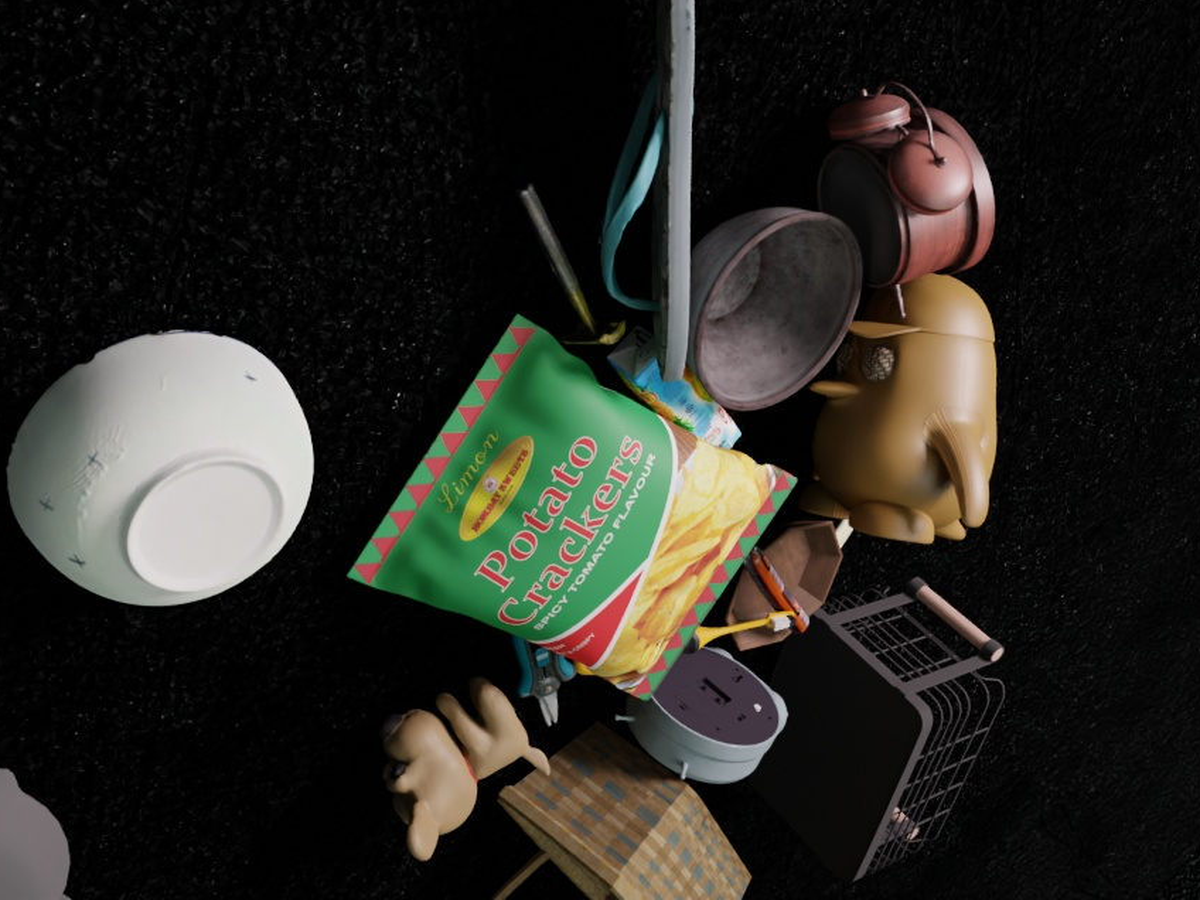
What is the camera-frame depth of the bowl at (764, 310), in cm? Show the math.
Edges: (771, 207), (771, 406)
True size across the view ≈ 13.5 cm
Size in pixels = 406 − 207 = 199 px
Focal length ≈ 1300 px
Distance = focal length × true size ÷ size in pixels = 1300 × 13.5 ÷ 199 = 88.2 cm
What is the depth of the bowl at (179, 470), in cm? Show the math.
Edges: (7, 468), (314, 468)
True size across the view ≈ 16.0 cm
Size in pixels = 314 − 7 = 307 px
Distance = focal length × true size ÷ size in pixels = 1300 × 16.0 ÷ 307 = 67.8 cm
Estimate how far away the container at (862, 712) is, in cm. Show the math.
Edges: (964, 615), (789, 825)
True size across the view ≈ 25.3 cm
Size in pixels = √((964 − 789)² + (825 − 615)²) = 273 px
Distance = focal length × true size ÷ size in pixels = 1300 × 25.3 ÷ 273 = 120.5 cm
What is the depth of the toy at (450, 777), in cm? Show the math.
Edges: (407, 847), (546, 754)
True size across the view ≈ 11.7 cm
Size in pixels = √((546 − 407)² + (847 − 754)²) = 167 px
Distance = focal length × true size ÷ size in pixels = 1300 × 11.7 ÷ 167 = 91.1 cm
